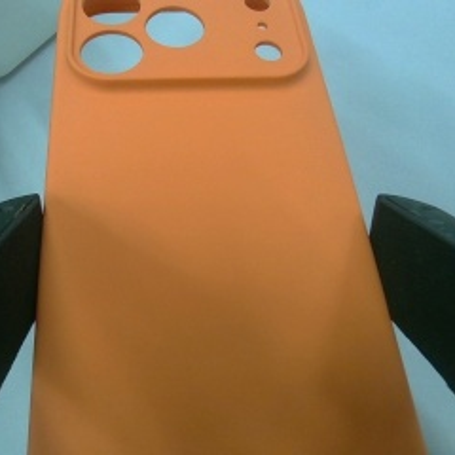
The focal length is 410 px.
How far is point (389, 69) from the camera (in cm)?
19.2
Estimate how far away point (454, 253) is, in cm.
7.2
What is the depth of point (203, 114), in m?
0.102
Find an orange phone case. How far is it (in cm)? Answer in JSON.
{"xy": [203, 217], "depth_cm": 9.1}
